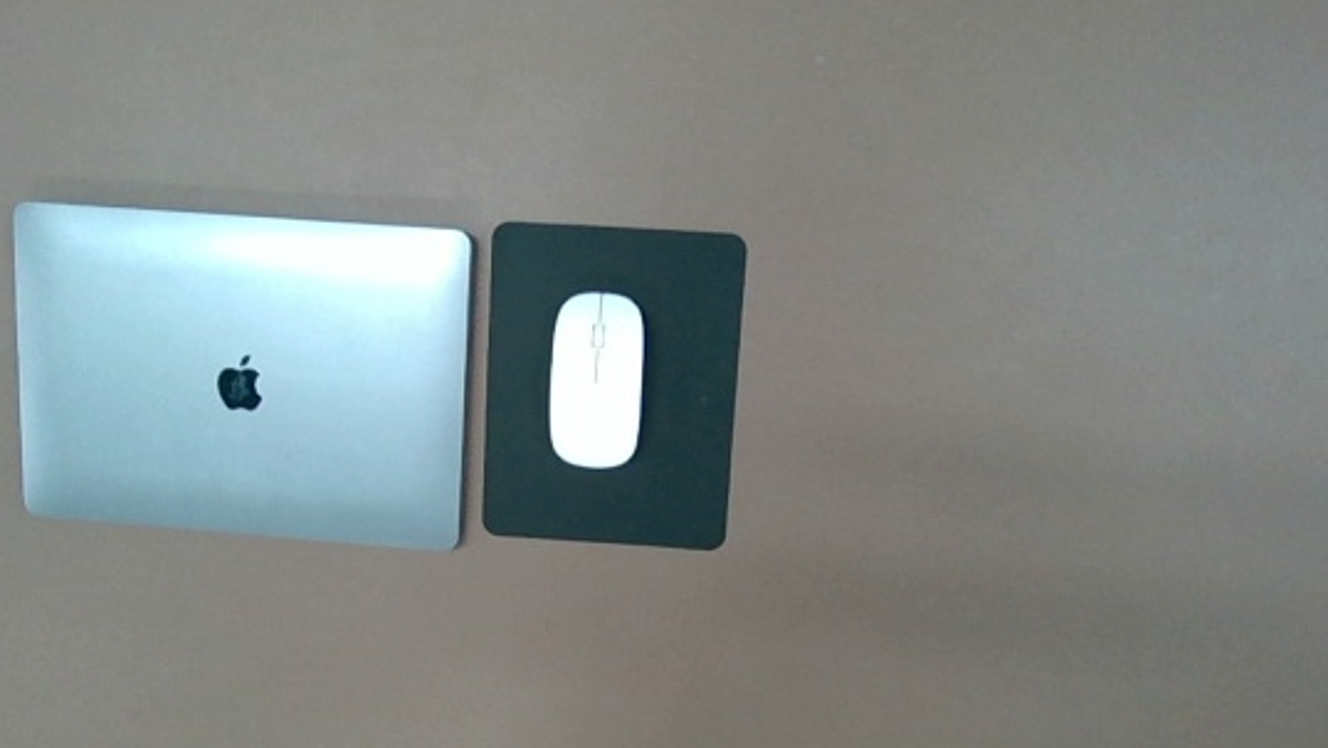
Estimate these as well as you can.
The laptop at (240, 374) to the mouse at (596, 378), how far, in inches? 9.3 in
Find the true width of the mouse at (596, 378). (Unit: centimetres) 5.9 cm
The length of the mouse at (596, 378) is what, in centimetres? 11.4 cm
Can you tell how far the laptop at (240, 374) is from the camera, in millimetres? 631 mm
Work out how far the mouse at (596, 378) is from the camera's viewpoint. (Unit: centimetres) 62.2 cm
